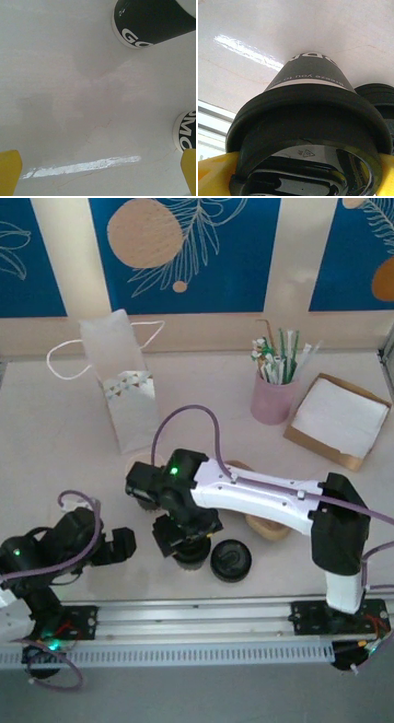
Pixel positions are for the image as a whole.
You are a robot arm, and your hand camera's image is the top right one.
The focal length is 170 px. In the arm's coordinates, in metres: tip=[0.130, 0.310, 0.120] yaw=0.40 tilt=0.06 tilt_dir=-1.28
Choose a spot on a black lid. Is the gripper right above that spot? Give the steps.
Black lid: at (307, 122)
Where the gripper would land: (308, 160)
Offset right in the image ≈ -0.001 m
Offset up in the image ≈ 0.033 m
Image right, in the arm's axes = (cos(yaw), sin(yaw)) = (cos(0.40), sin(0.40)) = (0.921, 0.389)
Image up, in the arm's axes = (-sin(yaw), cos(yaw)) = (-0.389, 0.921)
Move = offset right × image right + offset up × image up = -0.001 × (0.921, 0.389) + 0.033 × (-0.389, 0.921) = (-0.014, 0.030) m
Goal = tip + move = (0.130, 0.310) + (-0.014, 0.030) = (0.116, 0.340) m
Length of the move = √((-0.014)² + 0.030²) = 0.033 m
Lined up (within 0.02 m)? 0.033 ≥ 0.02, so no
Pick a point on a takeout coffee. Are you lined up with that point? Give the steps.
Takeout coffee: at (311, 77)
Where the gripper would land: (308, 160)
Offset right in the image ≈ 0.001 m
Offset up in the image ≈ 0.040 m
Image right, in the arm's axes = (cos(yaw), sin(yaw)) = (cos(0.40), sin(0.40)) = (0.921, 0.389)
Image up, in the arm's axes = (-sin(yaw), cos(yaw)) = (-0.389, 0.921)
Move = offset right × image right + offset up × image up = 0.001 × (0.921, 0.389) + 0.040 × (-0.389, 0.921) = (-0.015, 0.037) m
Goal = tip + move = (0.130, 0.310) + (-0.015, 0.037) = (0.115, 0.347) m
Length of the move = √((-0.015)² + 0.037²) = 0.040 m
Lined up (within 0.02 m)? 0.040 ≥ 0.02, so no
